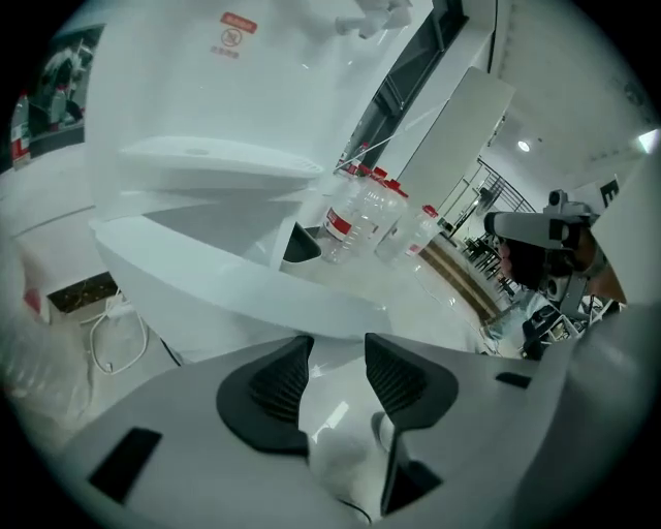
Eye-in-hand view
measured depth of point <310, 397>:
34.1 cm.
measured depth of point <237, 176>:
11.4 cm.
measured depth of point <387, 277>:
97.7 cm.
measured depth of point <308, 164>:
19.7 cm.
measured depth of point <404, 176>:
110.0 cm.
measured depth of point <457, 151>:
81.2 cm.
